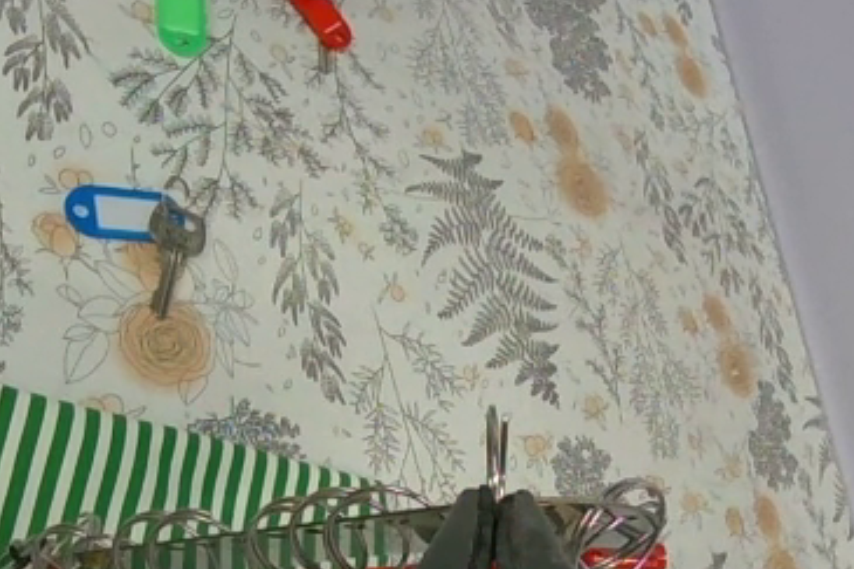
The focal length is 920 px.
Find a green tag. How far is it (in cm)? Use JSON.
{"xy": [181, 15], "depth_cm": 42.1}
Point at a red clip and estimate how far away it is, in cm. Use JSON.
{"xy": [317, 10], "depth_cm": 47.7}
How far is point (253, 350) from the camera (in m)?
0.398
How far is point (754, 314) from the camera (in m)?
0.695
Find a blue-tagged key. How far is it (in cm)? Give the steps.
Location: (99, 209)
Opposite edges: (65, 209), (149, 216)
Size in the image = sqrt((149 - 65)^2 + (216 - 209)^2) = 84 px
True size ≈ 3.2 cm
Distance from the camera = focal length * true size / size in the image = 920 * 3.2 / 84 = 35.0 cm
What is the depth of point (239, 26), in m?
0.449
